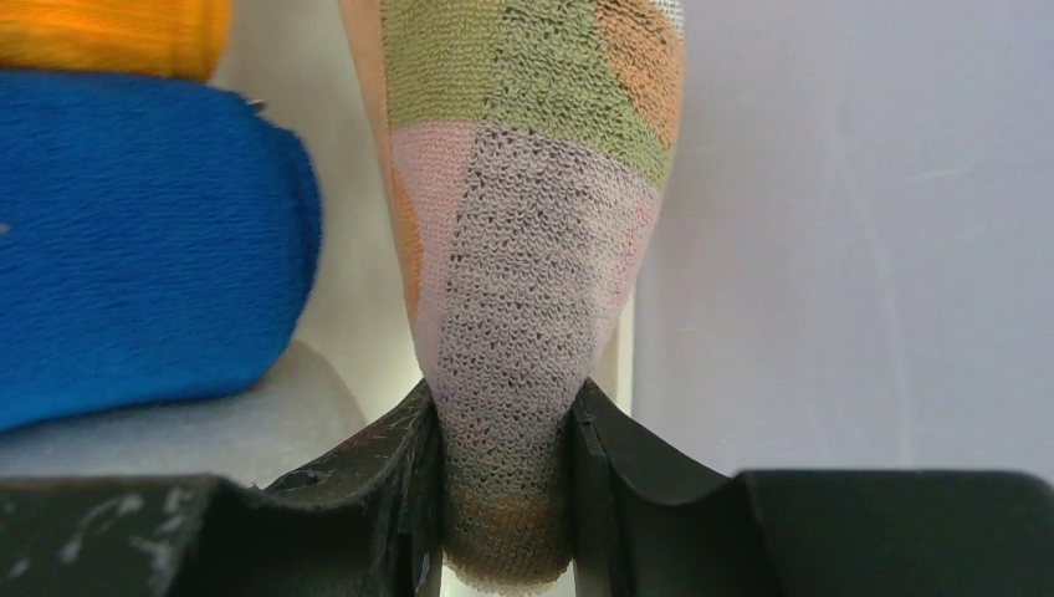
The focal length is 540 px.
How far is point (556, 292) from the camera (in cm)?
9.7
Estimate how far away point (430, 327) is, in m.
0.102
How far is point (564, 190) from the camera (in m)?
0.092
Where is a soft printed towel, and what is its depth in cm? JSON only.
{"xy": [159, 192], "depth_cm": 10.4}
